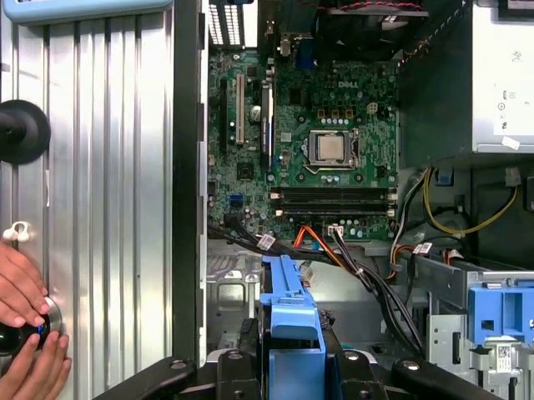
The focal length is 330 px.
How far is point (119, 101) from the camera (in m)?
0.435
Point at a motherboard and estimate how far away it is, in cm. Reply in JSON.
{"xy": [303, 137], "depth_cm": 42.6}
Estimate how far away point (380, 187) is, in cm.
42.4
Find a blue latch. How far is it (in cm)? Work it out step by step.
Location: (499, 312)
Opposite edges: (501, 288), (501, 335)
Size in the image = 335 - 288 = 47 px
Real size ~ 4.0 cm
Depth = focal length * real size / size in the image = 330 * 4.0 / 47 = 28.1 cm
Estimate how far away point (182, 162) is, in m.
0.264
